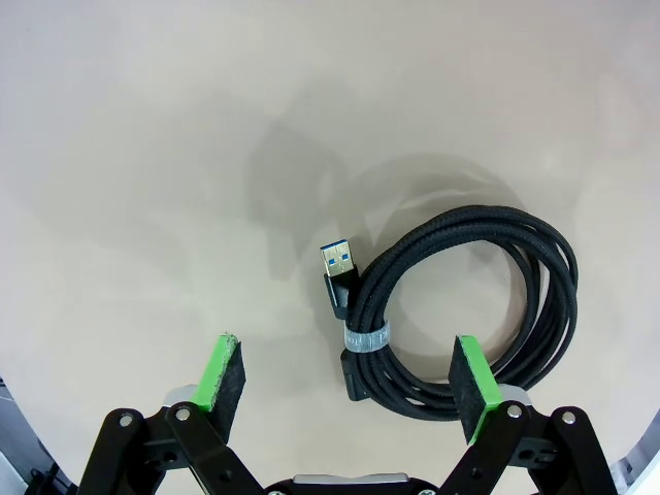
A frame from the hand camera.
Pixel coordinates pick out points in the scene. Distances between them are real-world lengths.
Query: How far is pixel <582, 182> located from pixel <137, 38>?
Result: 0.227 metres.
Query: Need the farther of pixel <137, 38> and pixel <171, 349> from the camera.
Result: Pixel <171, 349>.
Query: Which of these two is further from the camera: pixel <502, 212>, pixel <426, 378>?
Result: Pixel <426, 378>.
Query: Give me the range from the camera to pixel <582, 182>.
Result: 0.162 metres.
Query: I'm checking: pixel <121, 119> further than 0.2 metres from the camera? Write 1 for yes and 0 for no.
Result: 0
